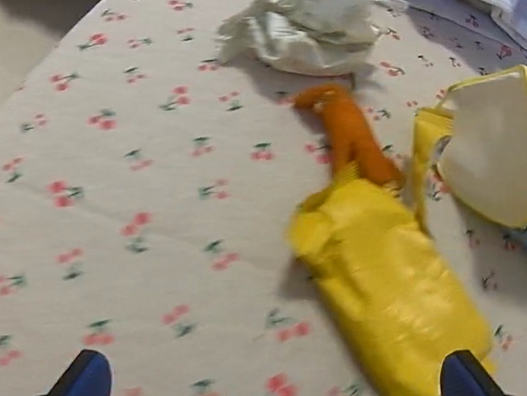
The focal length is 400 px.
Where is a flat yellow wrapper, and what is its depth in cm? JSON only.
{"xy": [388, 302], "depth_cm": 15.4}
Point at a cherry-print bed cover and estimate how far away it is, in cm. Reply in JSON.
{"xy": [163, 225], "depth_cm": 16.8}
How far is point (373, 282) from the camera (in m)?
0.156
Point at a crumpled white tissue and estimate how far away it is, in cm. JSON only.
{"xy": [317, 11], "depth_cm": 18.5}
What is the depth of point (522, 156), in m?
0.146
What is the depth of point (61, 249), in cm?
15.4
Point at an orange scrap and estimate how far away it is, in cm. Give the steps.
Position in the image: (350, 133)
Opposite edges: (328, 154), (371, 126)
Apparent size = sqrt((371 - 328)**2 + (154 - 126)**2) = 51 px
Actual size ~ 2.5 cm
Distance from the camera = focal length * actual size / apparent size = 400 * 2.5 / 51 = 19.6 cm
